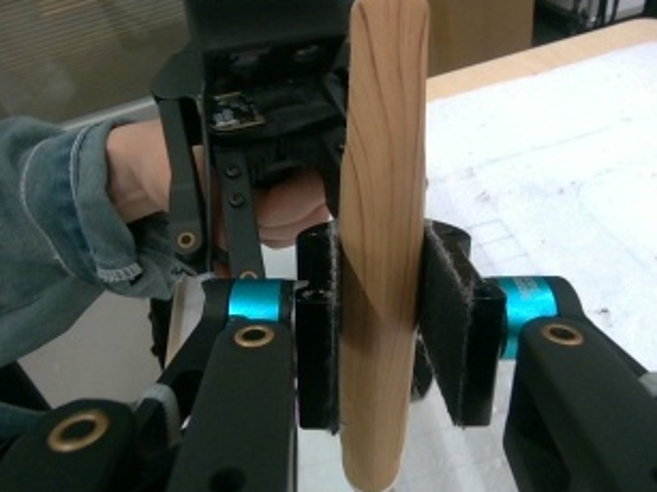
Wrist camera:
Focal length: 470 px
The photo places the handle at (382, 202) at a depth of 3.2 inches.
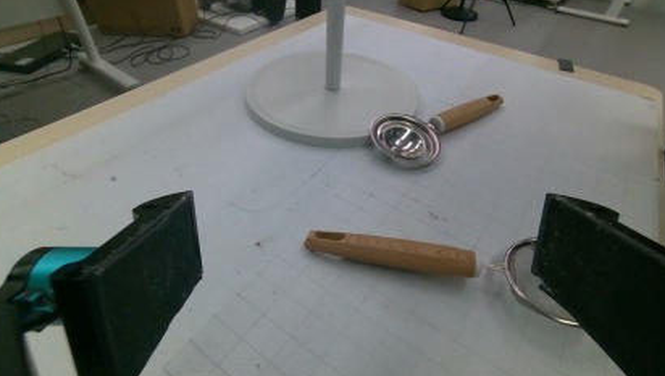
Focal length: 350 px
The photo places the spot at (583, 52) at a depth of 85.0 inches.
